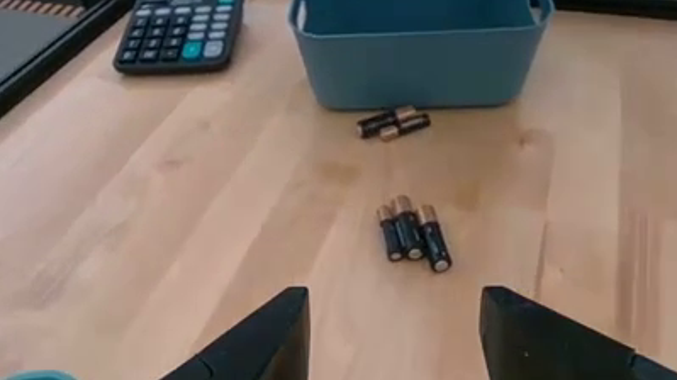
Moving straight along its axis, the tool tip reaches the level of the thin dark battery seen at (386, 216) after 265 millimeters.
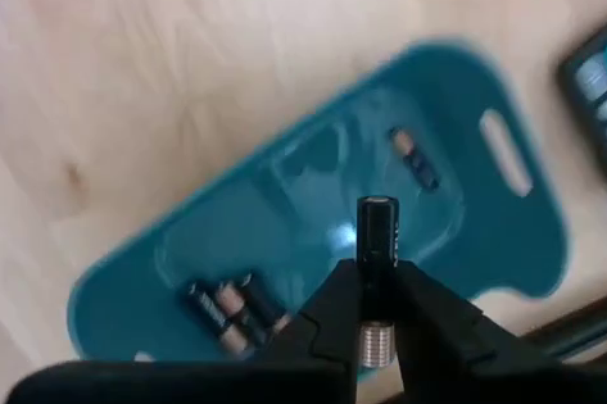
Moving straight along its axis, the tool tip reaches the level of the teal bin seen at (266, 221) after 127 millimeters.
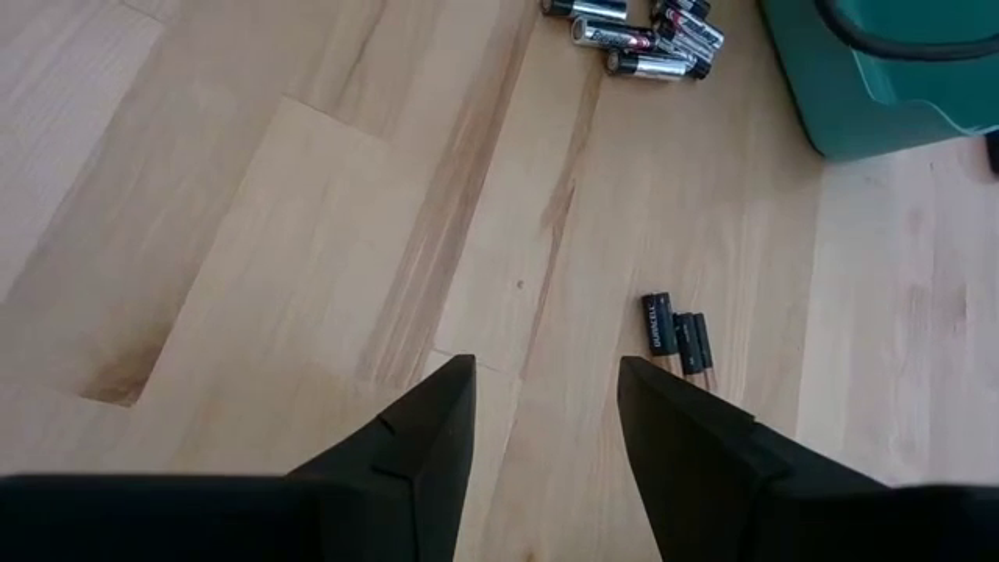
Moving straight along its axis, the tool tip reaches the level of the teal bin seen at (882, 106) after 227 millimeters.
